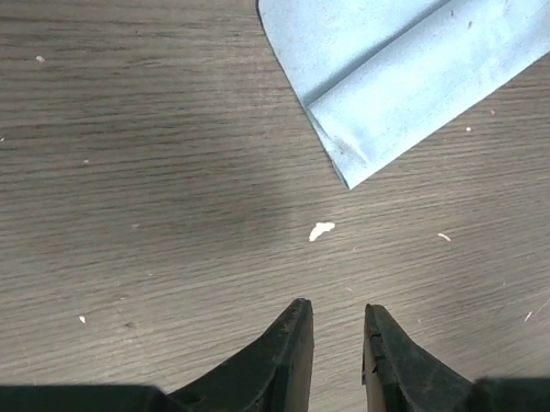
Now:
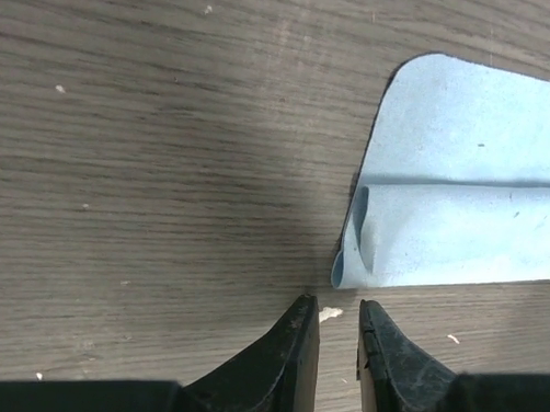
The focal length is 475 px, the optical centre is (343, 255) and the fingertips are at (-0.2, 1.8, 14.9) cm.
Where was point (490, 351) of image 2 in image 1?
[483, 243]
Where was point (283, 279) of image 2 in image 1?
[273, 203]
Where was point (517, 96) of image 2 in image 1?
out of view
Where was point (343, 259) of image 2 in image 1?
[336, 164]
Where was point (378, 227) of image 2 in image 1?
[344, 131]
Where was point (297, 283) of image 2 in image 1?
[288, 203]
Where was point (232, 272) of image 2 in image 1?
[227, 202]
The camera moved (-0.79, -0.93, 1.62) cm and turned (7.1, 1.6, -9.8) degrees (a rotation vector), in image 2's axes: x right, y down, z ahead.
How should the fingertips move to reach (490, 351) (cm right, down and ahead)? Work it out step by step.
Match in image 1: (483, 243)
Lens distortion: small
Corrected for the turn = (483, 243) rotated by (-7.1, -1.6, 9.8) degrees = (465, 325)
Parallax in y = 325 - 351 = -26 px
Pixels from centre = 325 - 255 = 70 px
Depth = (focal length · move down - pixels from centre · move ahead) / parallax = (475 · (-0.93) - 70 · 1.62) / (-26) = (-441.75 - 113.4) / (-26) = -555.15 / (-26) = 21.4 cm
Right of the camera = (x - centre x) · depth / focal length = (490 - 343) · 21.4 / 475 = 6.6 cm
Down from the camera = (y - centre y) · depth / focal length = (351 - 255) · 21.4 / 475 = 4.3 cm
From the fingertips = (right, down, depth) - fingertips = (6.6, 4.3, 21.4) - (-0.2, 1.8, 14.9) = (6.8, 2.5, 6.5) cm
If I closed now, would that point be between the fingertips? no
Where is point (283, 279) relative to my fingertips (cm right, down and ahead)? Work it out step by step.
Match in image 1: (273, 203)
Lens distortion: small
Corrected for the turn = (273, 203) rotated by (-7.1, -1.6, 9.8) degrees = (265, 249)
Parallax in y = 249 - 279 = -30 px
Pixels from centre = 249 - 255 = -6 px
Depth = (focal length · move down - pixels from centre · move ahead) / parallax = (475 · (-0.93) - (-6) · 1.62) / (-30) = (-441.75 - (-9.72)) / (-30) = -432.03 / (-30) = 14.4 cm
Right of the camera = (x - centre x) · depth / focal length = (283 - 343) · 14.4 / 475 = -1.8 cm
Down from the camera = (y - centre y) · depth / focal length = (279 - 255) · 14.4 / 475 = 0.7 cm
From the fingertips = (right, down, depth) - fingertips = (-1.8, 0.7, 14.4) - (-0.2, 1.8, 14.9) = (-1.6, -1.1, -0.5) cm
If I closed now, would that point be between the fingertips? maybe
